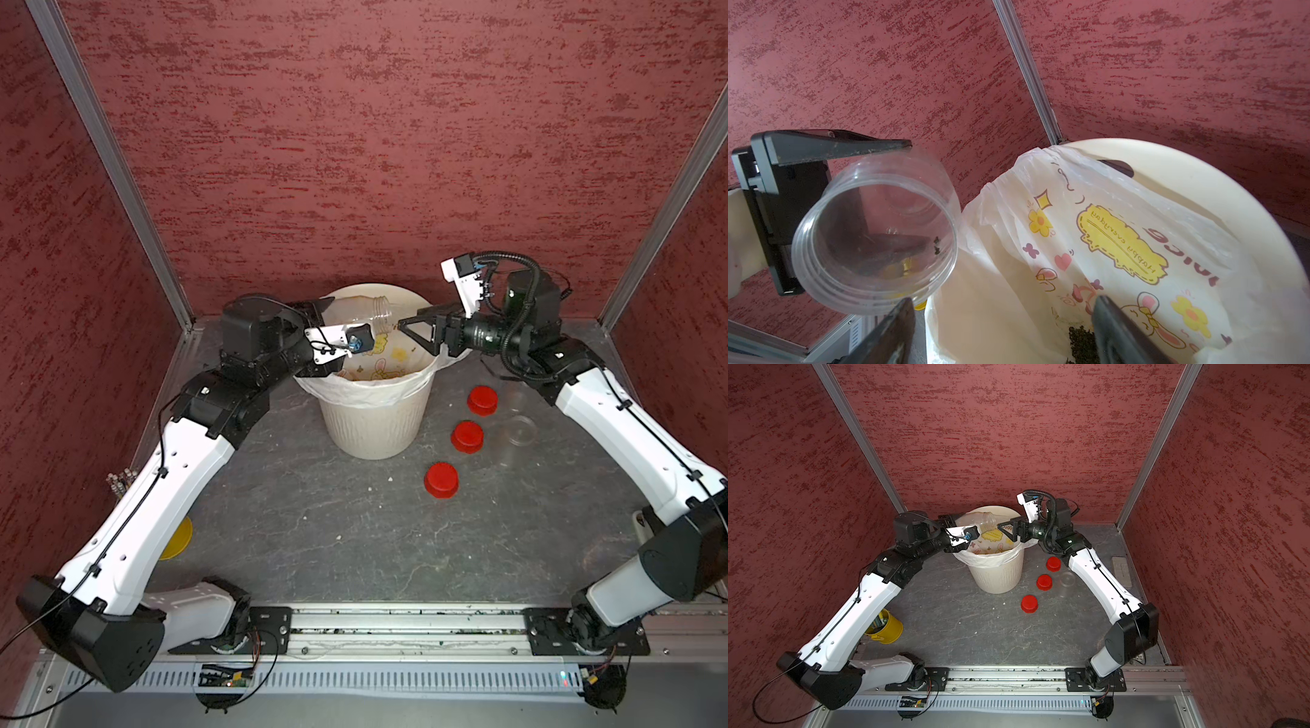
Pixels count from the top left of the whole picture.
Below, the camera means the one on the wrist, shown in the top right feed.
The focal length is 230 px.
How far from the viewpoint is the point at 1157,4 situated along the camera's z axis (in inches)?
14.12

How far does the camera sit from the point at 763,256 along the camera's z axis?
14.5 cm

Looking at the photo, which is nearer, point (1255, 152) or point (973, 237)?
point (973, 237)

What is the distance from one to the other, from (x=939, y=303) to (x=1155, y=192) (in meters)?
0.22

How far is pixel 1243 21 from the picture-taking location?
0.990 ft

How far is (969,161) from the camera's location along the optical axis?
73.0 cm

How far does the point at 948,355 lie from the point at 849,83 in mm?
572

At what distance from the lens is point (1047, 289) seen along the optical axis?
343 millimetres

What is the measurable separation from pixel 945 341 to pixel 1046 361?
0.19m

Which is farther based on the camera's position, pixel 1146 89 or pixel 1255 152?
pixel 1146 89

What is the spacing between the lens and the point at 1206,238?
192mm

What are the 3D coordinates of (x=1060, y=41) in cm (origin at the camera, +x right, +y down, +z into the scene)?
(9.7, -30.9, 55.9)

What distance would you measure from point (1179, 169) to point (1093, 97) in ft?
1.45

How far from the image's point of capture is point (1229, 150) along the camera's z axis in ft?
1.39

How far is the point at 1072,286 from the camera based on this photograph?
1.040 feet

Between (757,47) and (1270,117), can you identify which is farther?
(757,47)

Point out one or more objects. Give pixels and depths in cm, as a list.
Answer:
- white cartoon-printed bag [1032,199]: 29.5 cm

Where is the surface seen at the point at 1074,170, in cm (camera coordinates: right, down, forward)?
(6.0, -1.2, 26.3)
